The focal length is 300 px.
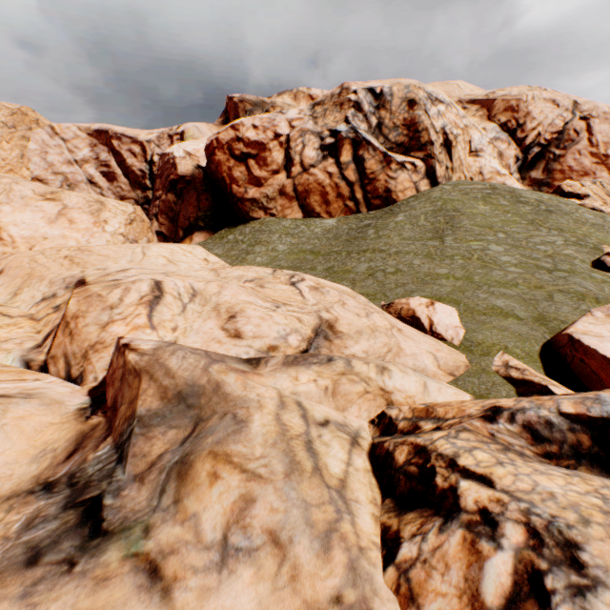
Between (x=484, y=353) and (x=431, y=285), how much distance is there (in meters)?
6.11

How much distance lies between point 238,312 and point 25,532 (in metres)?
6.87

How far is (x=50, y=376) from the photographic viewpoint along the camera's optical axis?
355 inches

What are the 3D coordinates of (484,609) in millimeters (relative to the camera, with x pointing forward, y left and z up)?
(2752, -1621, -2748)

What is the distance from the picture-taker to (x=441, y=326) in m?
12.6

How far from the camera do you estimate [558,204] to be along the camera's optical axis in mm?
28969

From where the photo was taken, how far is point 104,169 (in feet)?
164

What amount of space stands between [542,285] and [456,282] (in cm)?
389

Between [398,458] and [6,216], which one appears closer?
[398,458]

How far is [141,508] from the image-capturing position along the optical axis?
4.50 m

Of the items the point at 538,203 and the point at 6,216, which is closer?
the point at 6,216

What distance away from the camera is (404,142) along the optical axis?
34406mm

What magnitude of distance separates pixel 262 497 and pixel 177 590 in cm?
127

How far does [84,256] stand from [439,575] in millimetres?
20572

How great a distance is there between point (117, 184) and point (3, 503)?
185ft

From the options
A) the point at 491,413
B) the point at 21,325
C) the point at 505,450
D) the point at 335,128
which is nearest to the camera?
the point at 505,450

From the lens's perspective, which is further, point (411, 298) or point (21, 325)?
point (411, 298)

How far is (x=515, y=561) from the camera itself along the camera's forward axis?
2.92 m

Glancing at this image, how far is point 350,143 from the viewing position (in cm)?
3200

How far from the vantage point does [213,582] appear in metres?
3.48

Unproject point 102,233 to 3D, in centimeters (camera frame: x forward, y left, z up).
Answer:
(2352, 1562, 555)

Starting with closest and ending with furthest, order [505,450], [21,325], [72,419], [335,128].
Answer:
[505,450]
[72,419]
[21,325]
[335,128]

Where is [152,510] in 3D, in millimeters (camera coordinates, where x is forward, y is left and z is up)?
(4457, 2222, -3002)
